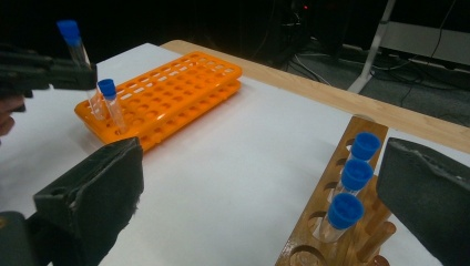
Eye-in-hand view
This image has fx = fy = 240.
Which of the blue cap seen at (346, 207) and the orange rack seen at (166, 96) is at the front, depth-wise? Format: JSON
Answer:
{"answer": "blue cap"}
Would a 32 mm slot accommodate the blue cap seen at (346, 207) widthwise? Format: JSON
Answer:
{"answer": true}
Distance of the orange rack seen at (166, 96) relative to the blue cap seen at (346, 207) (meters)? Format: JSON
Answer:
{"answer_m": 0.293}
